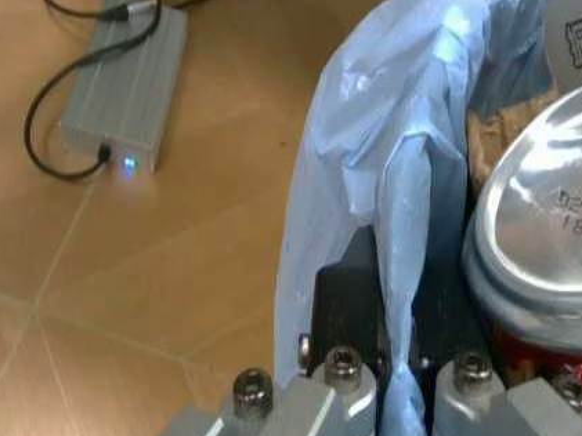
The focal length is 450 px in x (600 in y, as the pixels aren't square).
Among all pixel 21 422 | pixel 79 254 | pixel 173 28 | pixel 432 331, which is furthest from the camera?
pixel 173 28

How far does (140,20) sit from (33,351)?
1.504 feet

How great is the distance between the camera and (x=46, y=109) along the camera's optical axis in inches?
30.53

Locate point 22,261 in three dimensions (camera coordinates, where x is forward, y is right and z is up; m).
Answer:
(0.666, -0.370, -0.047)

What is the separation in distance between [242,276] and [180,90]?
0.303 m

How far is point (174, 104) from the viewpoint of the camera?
0.837 meters

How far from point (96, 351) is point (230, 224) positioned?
0.243m

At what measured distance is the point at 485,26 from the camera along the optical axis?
0.397ft

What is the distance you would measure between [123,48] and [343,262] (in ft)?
2.610

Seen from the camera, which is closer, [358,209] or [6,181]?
[358,209]

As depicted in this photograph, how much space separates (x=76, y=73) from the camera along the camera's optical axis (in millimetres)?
811

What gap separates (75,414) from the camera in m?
0.596

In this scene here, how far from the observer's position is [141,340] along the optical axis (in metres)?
0.651

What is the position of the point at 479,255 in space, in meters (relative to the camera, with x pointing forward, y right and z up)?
(0.097, 0.043, -0.006)

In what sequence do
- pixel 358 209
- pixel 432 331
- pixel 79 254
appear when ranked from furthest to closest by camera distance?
pixel 79 254 → pixel 358 209 → pixel 432 331

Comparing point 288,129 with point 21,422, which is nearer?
point 21,422

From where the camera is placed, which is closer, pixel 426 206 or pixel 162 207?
pixel 426 206

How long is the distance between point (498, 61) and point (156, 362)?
59.7cm

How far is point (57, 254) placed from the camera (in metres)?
0.679

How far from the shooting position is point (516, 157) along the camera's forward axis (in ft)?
0.328

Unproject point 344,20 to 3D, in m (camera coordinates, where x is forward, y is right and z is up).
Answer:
(1.044, 0.128, 0.342)

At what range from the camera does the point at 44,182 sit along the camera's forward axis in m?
0.725

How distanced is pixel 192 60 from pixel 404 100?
839mm
